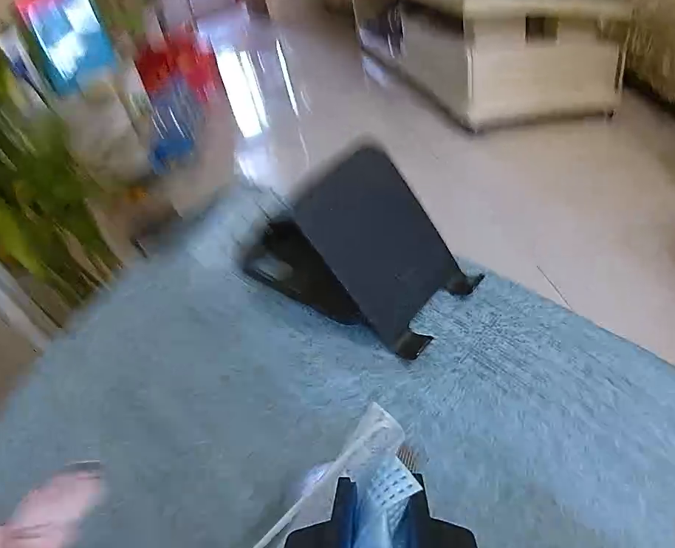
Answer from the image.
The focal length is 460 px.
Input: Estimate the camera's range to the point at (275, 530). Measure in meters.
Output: 0.174
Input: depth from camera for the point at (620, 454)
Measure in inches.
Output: 6.6
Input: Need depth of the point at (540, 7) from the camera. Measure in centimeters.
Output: 101.8
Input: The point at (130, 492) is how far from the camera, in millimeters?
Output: 206
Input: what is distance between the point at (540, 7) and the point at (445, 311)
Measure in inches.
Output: 47.6
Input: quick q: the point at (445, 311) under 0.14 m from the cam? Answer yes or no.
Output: No
